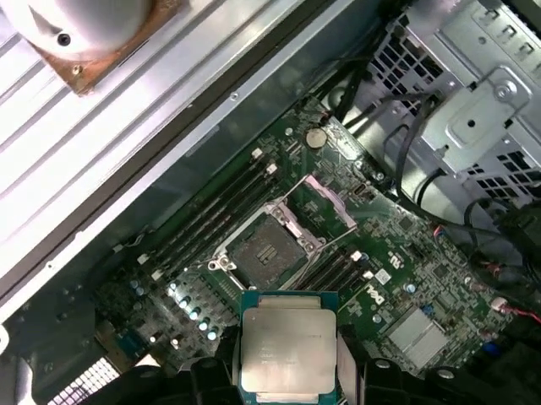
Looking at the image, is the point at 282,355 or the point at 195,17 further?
the point at 195,17

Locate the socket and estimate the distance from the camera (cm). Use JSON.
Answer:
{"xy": [266, 248], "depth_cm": 32.9}

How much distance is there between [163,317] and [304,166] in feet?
0.67

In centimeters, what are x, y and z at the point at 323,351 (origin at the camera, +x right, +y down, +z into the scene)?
(2.4, 6.5, 15.0)

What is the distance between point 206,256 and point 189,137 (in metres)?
0.17

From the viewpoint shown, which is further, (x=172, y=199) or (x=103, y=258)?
(x=172, y=199)

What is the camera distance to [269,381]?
14.9cm

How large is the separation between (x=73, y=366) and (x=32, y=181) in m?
0.21

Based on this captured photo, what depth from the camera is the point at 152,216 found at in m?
0.30

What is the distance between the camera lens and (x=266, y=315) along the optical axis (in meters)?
0.15

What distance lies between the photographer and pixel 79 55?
0.33 m

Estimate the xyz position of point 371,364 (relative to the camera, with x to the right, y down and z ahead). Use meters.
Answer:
(0.034, 0.052, 0.109)

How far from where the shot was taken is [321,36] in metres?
0.20

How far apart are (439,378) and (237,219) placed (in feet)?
0.81

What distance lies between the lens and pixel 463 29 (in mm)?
257

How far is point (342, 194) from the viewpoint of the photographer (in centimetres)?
33.5

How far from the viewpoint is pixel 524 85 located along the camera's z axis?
25.4 centimetres

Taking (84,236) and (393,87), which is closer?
(84,236)
